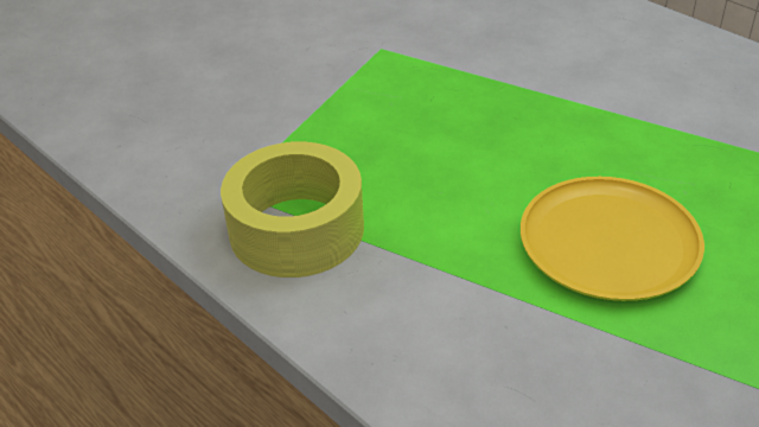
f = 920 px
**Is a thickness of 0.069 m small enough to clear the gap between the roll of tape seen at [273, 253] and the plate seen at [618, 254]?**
Yes

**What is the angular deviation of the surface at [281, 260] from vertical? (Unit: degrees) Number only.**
0

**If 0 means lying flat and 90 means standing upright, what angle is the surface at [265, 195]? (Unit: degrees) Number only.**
90

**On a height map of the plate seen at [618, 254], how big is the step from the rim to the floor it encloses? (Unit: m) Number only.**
0.008

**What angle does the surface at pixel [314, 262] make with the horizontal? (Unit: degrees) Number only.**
90

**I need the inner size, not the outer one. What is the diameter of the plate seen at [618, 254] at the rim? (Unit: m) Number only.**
0.132

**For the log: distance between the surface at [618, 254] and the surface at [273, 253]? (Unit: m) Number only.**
0.264

